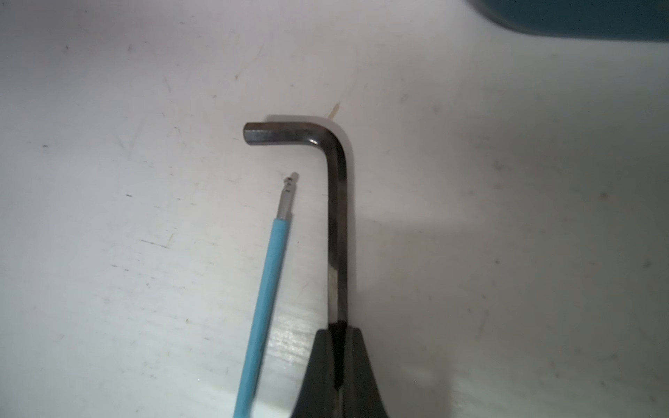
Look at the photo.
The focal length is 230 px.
Q1. Is the light blue sleeve near (266, 290) less than 200 millimetres from the camera? (yes/no)
A1. yes

Q2. distance from camera to the black L-shaped steel hex key near (337, 217)? Report lengths in mm.
A2. approx. 86 millimetres

Q3. Range to the spot at pixel (68, 322)? Report lengths in mm.
A3. approx. 104 millimetres

Q4. Please tell me the depth of the spot at pixel (460, 52) as seen from the camera. Report lengths in mm.
A4. approx. 83 millimetres

Q5. what depth is the spot at pixel (78, 261) at
Report lengths in mm.
A5. approx. 104 millimetres

Q6. Which has the larger depth value, the spot at pixel (189, 226) or the spot at pixel (584, 204)?
A6. the spot at pixel (189, 226)

Q7. From the camera, how far is the spot at pixel (441, 303)? Report lengths in mm.
A7. approx. 81 millimetres

